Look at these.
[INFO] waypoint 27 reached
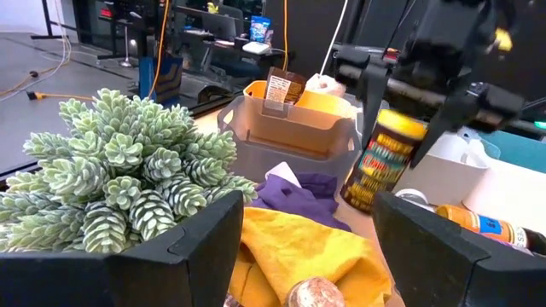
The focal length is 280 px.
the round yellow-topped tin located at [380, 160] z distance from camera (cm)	28
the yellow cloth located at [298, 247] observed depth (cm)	25
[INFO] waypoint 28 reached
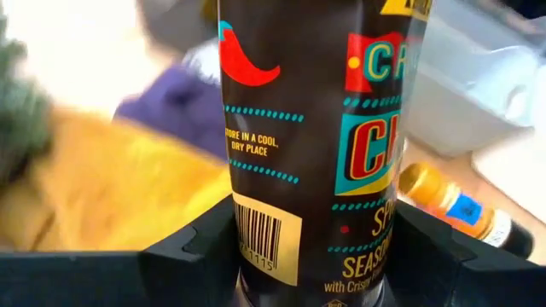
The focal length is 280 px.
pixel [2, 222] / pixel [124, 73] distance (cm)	16
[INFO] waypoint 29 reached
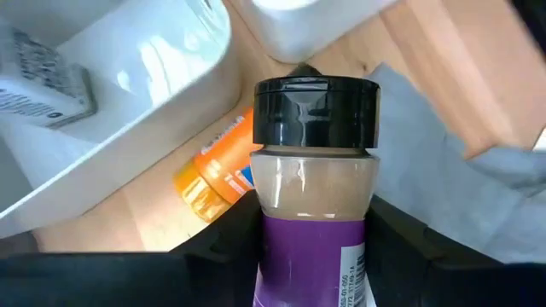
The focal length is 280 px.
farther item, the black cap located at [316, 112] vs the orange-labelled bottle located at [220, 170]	orange-labelled bottle
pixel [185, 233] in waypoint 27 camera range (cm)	7
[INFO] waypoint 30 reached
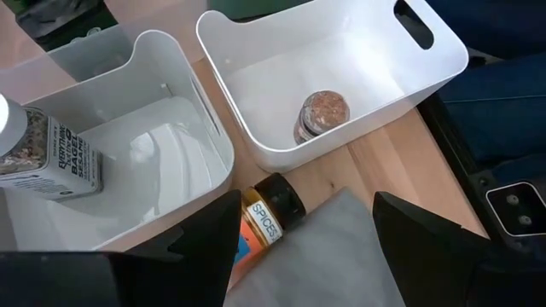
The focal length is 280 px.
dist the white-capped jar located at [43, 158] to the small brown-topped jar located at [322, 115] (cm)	20
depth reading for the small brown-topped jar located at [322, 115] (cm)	22
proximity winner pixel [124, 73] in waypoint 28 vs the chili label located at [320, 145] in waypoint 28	chili label located at [320, 145] in waypoint 28
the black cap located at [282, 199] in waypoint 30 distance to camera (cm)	21
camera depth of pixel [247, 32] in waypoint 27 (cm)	244
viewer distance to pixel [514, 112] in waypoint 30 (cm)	49
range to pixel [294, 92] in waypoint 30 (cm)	30
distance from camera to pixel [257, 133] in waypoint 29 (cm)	9
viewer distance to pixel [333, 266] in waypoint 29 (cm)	8
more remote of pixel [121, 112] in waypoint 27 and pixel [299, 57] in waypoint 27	pixel [299, 57] in waypoint 27
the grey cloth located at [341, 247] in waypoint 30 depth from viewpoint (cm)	23
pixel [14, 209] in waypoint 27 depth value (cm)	15
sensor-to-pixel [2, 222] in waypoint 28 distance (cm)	15
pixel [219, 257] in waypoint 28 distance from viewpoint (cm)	7
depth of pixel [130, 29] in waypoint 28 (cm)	29
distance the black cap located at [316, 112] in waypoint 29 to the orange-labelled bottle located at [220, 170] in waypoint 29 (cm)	10
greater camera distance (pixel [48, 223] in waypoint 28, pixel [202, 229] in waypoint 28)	pixel [48, 223] in waypoint 28
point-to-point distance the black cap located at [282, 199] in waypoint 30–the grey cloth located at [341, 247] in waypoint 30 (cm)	7
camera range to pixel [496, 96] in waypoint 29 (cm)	21
